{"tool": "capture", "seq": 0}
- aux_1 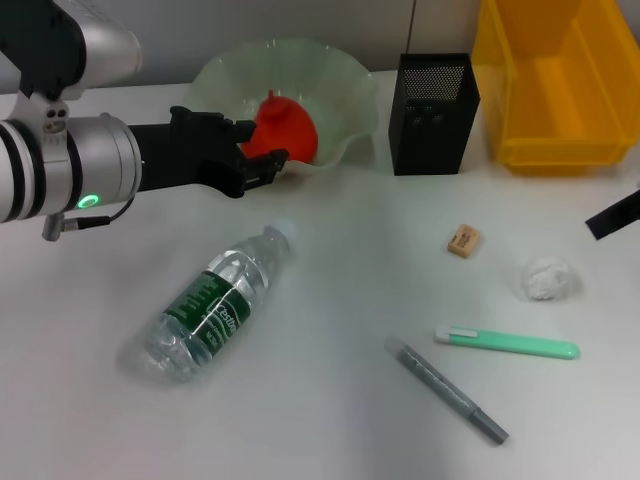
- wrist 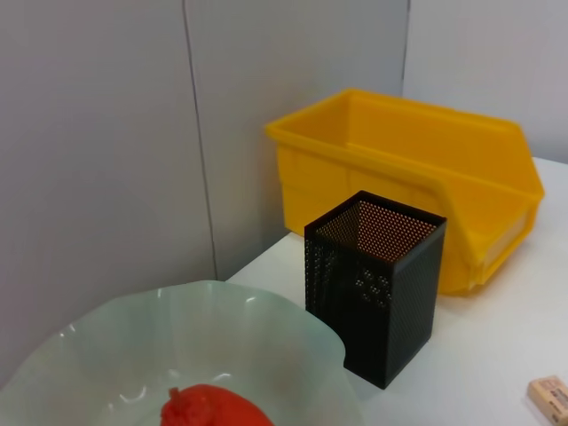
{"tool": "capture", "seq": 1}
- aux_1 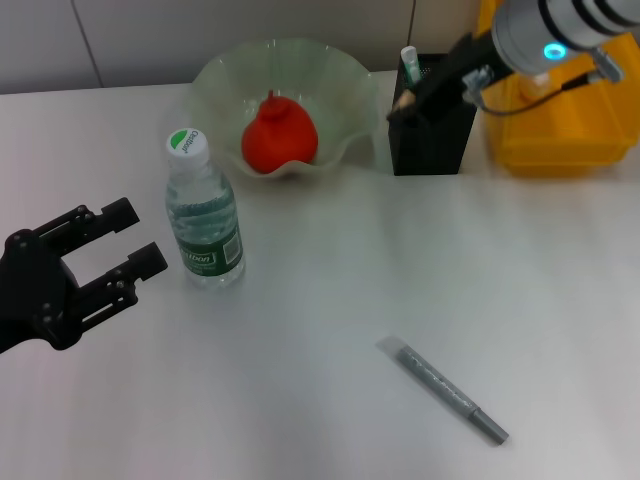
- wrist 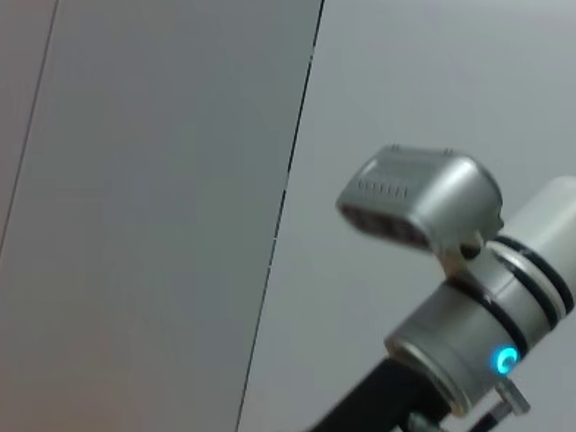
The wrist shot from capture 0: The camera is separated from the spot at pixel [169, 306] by 39.7 centimetres.
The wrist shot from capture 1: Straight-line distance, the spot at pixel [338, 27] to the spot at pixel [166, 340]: 41.0 centimetres.
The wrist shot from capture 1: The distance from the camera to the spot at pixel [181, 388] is 84.6 centimetres.
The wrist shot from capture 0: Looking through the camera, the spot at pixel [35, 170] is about 35.2 centimetres away.
